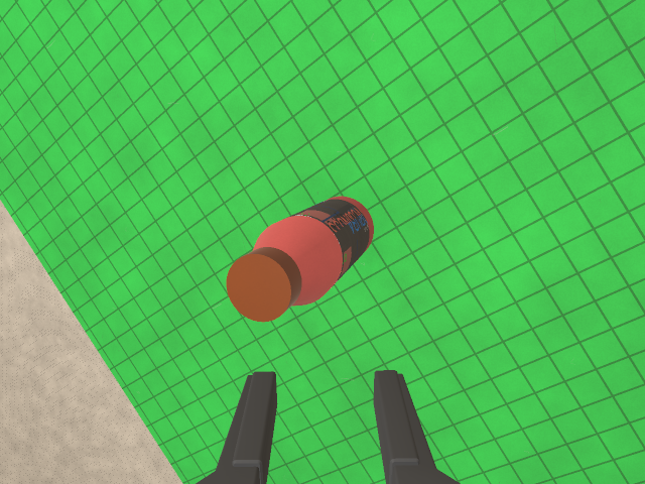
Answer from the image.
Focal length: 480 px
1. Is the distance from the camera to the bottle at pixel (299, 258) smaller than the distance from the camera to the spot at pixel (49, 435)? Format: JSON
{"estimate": true}
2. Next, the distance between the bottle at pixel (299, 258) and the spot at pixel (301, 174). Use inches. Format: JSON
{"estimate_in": 4.9}
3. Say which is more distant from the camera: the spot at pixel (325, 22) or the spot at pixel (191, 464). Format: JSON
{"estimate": "spot at pixel (191, 464)"}
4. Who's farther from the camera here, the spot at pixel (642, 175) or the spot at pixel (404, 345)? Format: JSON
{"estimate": "spot at pixel (404, 345)"}
